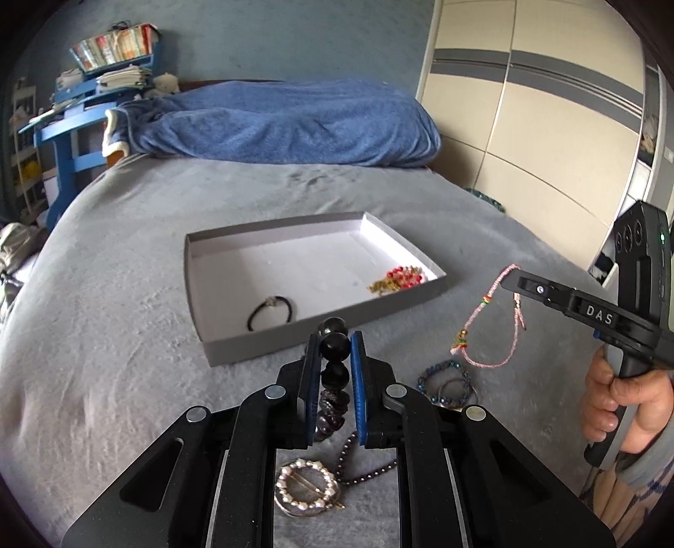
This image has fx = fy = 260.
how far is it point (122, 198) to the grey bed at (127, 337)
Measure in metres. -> about 0.444 m
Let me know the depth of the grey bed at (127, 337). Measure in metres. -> about 0.197 m
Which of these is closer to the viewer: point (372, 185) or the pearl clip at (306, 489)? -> the pearl clip at (306, 489)
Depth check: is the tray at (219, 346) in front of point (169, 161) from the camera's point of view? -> yes
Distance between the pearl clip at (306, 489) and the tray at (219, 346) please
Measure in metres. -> about 0.128 m
